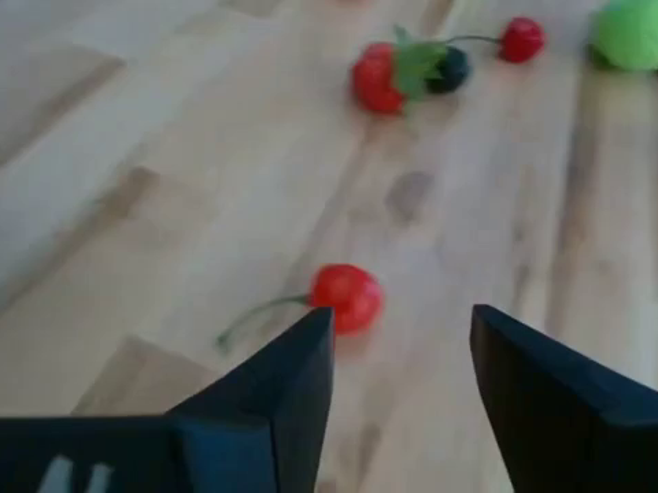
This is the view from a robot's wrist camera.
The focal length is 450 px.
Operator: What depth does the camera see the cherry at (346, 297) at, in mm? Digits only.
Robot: 141
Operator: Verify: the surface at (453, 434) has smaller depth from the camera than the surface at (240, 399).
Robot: Nope
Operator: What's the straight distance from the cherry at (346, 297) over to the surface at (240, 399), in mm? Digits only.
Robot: 80
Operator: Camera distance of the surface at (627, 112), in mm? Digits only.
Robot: 228
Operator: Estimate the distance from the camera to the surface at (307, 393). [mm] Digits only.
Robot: 77
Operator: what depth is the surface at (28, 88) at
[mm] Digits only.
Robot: 210
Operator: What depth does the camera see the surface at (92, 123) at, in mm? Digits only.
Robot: 200
